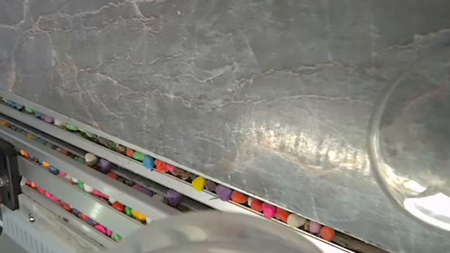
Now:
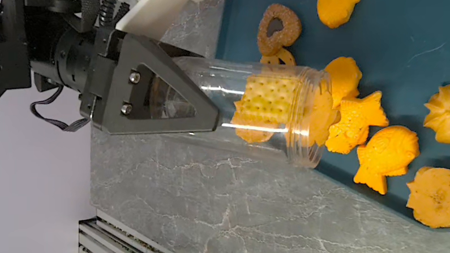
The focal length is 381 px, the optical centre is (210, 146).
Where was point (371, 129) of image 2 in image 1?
out of view
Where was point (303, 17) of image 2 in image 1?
out of view
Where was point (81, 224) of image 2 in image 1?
out of view
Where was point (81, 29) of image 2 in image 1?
out of view
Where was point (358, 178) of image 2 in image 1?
out of view
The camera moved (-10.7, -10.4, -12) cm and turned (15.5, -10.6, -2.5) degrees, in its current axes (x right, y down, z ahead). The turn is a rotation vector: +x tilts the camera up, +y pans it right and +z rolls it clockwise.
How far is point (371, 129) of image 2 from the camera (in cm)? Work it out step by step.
Match in image 1: out of view, so can't triangulate
Depth: about 32.4 cm
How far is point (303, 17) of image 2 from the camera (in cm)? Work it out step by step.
Match in image 1: out of view, so can't triangulate
Depth: about 37.9 cm
